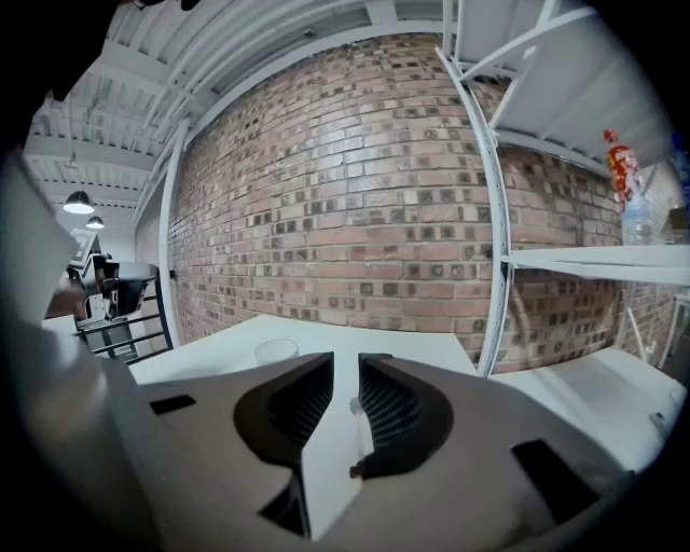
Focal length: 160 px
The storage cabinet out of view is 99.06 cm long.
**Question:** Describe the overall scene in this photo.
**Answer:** A gripper with black ribbed fingers is positioned over a white surface, seen through a wide fisheye lens. A brick wall fills the background, with white metal shelving on the right. On the left, there are hanging lamps and a black railing beneath a white ceiling.

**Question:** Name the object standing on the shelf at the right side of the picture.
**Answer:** It is a clear plastic bottle with a red label and a red cap.

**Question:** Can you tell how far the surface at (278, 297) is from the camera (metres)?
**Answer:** 0.701 metres.

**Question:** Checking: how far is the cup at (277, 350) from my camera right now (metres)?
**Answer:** 0.301 metres.

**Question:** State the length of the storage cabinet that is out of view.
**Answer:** 99.06 cm

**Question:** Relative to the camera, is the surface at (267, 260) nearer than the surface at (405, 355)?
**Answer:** No.

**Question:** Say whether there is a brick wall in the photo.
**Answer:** Yes, there is.

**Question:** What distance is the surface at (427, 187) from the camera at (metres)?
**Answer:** 0.468 metres.

